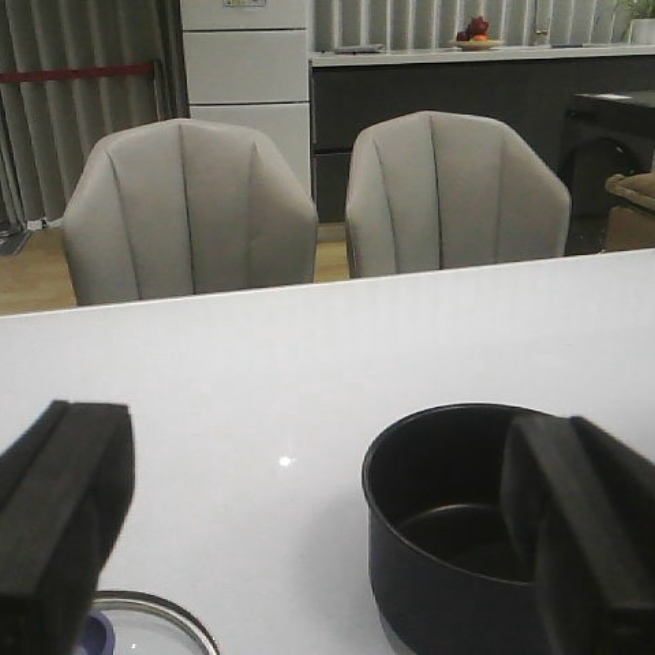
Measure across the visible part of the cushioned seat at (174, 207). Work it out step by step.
Actual size ≈ 41.5 cm
Edges: (64, 219), (305, 193)
Apparent size = √((305 − 64)² + (219 − 193)²) = 242 px
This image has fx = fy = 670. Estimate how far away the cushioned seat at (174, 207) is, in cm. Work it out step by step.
Distance from the camera = focal length × actual size / apparent size = 670 × 41.5 / 242 = 114.9 cm
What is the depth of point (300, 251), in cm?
123.4
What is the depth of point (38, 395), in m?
0.684
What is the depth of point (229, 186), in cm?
125.8
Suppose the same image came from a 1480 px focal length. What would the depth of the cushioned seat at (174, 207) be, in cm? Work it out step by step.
Distance from the camera = focal length × actual size / apparent size = 1480 × 41.5 / 242 = 253.8 cm
